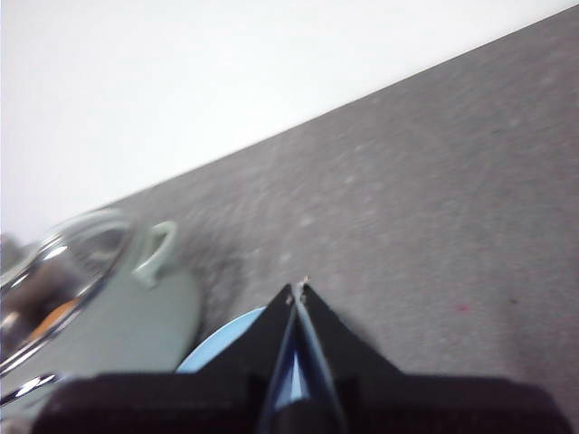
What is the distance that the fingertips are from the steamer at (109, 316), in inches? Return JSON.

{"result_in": 10.5}

